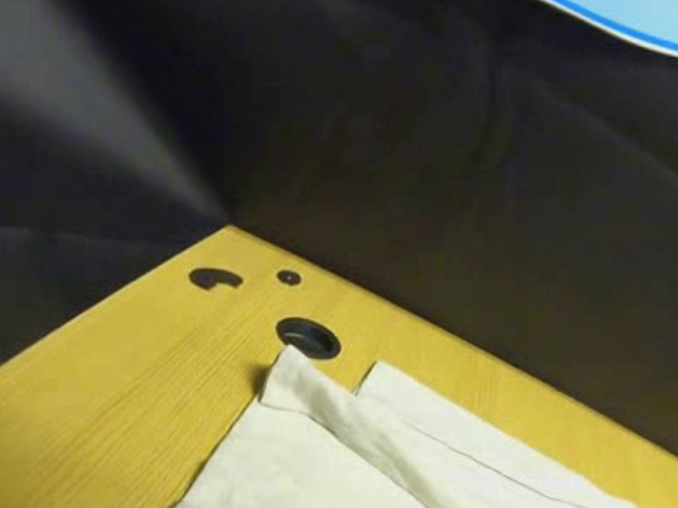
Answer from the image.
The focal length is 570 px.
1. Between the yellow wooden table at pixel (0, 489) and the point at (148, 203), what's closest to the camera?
yellow wooden table at pixel (0, 489)
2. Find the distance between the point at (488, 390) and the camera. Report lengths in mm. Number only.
484
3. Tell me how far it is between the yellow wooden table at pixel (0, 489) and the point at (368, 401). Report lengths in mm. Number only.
257
